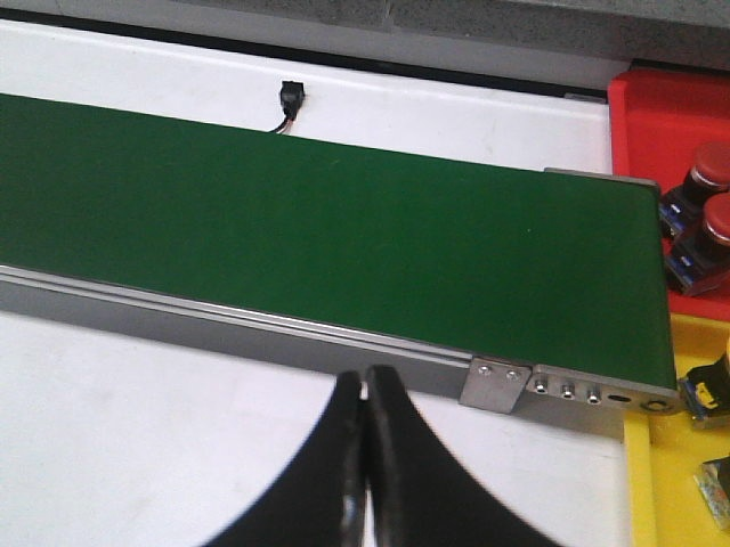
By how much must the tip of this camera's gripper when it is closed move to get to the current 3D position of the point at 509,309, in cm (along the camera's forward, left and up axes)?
(21.7, -8.4, 0.3)

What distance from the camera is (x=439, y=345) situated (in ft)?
1.054

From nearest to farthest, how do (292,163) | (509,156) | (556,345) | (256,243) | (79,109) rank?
1. (556,345)
2. (256,243)
3. (292,163)
4. (79,109)
5. (509,156)

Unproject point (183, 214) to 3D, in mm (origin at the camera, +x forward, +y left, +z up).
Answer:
(375, 119, 30)

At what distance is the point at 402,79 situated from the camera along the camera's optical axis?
55.9cm

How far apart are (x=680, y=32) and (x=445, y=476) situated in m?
0.503

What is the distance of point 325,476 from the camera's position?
0.246 feet

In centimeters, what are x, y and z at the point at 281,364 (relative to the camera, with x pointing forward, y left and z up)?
(38.9, 5.6, -7.2)

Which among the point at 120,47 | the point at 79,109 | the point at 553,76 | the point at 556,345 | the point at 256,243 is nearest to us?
the point at 556,345

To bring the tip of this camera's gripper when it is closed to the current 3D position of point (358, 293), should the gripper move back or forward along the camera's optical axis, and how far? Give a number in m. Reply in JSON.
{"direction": "forward", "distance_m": 0.223}

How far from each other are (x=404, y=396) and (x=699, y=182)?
38.1cm

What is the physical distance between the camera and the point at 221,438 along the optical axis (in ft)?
1.186

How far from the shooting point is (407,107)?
53.5 cm

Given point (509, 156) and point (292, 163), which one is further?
point (509, 156)

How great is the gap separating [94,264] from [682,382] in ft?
1.228

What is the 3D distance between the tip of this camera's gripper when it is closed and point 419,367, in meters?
0.234

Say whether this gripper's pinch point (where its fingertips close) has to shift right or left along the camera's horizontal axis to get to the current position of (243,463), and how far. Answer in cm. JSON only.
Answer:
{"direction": "left", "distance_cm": 7.7}

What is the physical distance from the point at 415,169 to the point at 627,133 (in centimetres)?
23.9

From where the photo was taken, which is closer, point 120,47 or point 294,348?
point 294,348

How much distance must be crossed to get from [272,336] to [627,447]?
0.222 meters

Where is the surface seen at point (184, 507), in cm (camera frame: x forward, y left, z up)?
(33.8, 10.6, -14.8)

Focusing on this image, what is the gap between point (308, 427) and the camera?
36.5 centimetres

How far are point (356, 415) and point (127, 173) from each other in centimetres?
35.7

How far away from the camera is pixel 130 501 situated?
0.340 meters

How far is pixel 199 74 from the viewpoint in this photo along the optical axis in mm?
565

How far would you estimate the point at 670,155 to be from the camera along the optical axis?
1.628ft

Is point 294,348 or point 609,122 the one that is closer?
point 294,348
